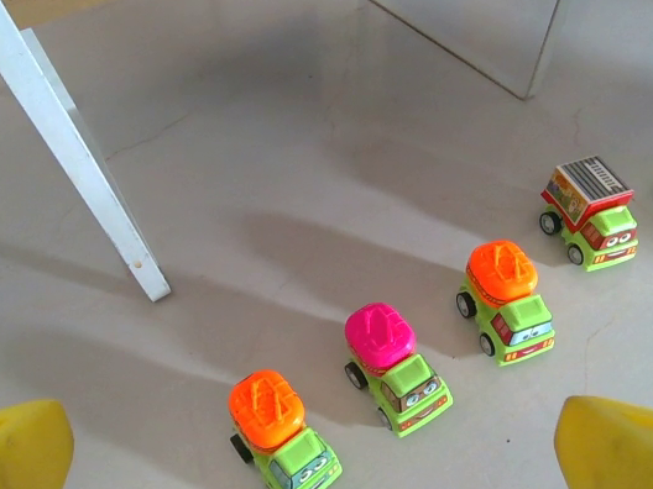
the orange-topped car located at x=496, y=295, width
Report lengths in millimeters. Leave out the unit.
36
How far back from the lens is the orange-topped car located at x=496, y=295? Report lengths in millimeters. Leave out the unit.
214
